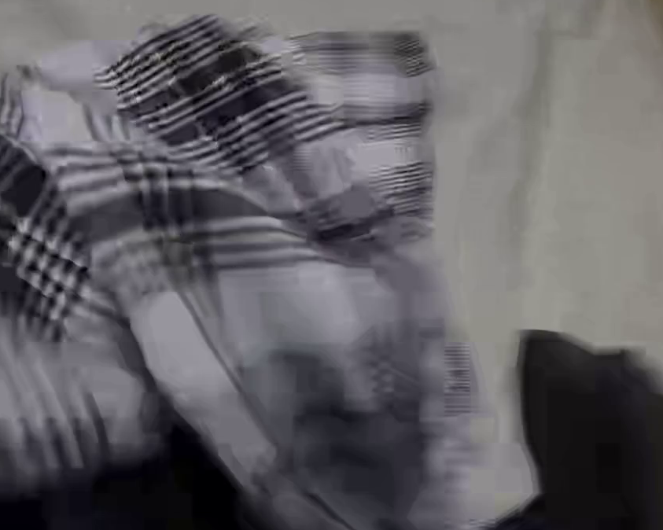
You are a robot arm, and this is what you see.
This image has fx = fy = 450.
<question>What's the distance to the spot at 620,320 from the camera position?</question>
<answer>Its depth is about 0.259 m.</answer>
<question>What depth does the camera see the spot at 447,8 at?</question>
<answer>It's about 0.246 m away.</answer>
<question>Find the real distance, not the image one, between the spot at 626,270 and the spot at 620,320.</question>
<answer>The distance is about 0.036 m.</answer>
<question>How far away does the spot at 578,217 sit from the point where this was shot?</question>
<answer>Roughly 0.255 m.</answer>
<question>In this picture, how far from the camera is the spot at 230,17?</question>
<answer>Depth: 0.204 m.</answer>
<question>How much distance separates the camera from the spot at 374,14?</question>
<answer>Its depth is about 0.229 m.</answer>
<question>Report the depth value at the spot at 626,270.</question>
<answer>About 0.266 m.</answer>
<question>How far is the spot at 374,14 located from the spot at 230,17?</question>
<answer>Straight line: 0.086 m.</answer>
